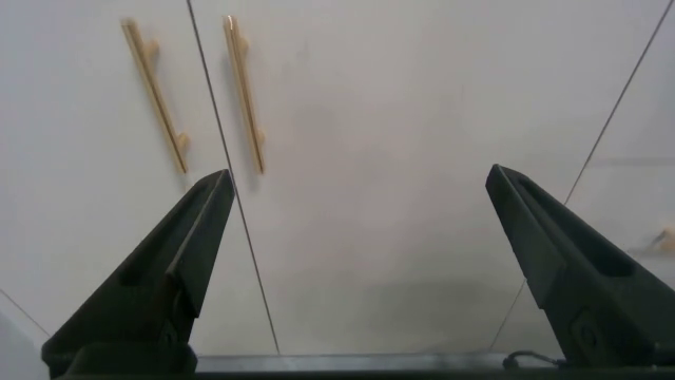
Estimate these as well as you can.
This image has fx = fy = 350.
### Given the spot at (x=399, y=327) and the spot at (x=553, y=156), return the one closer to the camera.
Of the spot at (x=399, y=327) and the spot at (x=553, y=156), nearest the camera position is the spot at (x=553, y=156).

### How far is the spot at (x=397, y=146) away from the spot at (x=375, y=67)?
The vector from the spot at (x=397, y=146) to the spot at (x=375, y=67) has a length of 86 mm.

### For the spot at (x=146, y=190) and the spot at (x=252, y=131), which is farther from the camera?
For the spot at (x=146, y=190) versus the spot at (x=252, y=131), the deeper object is the spot at (x=146, y=190).

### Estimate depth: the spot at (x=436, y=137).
The depth of the spot at (x=436, y=137) is 342 mm.

